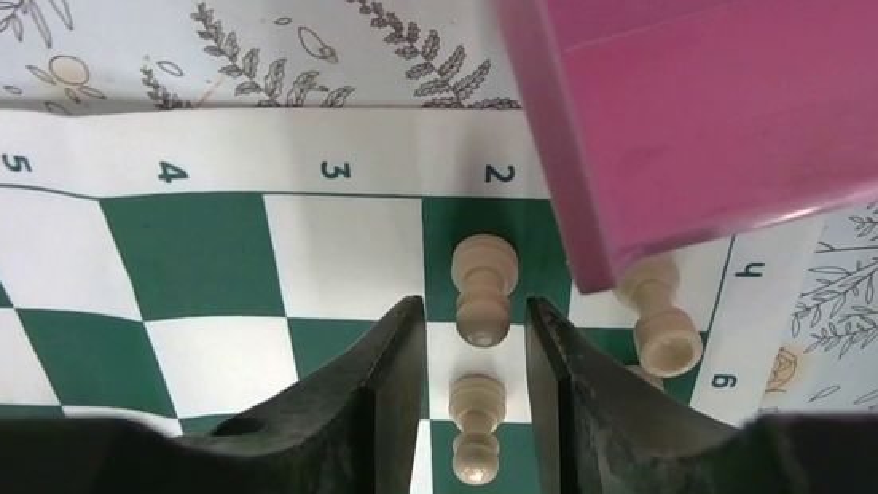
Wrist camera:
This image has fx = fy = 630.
To reach the pink tray @ [743, 24], the board @ [169, 266] would have to move horizontally in the image, toward the right.
Vertical direction of the board @ [169, 266] from the pink tray @ [743, 24] in the frame: down
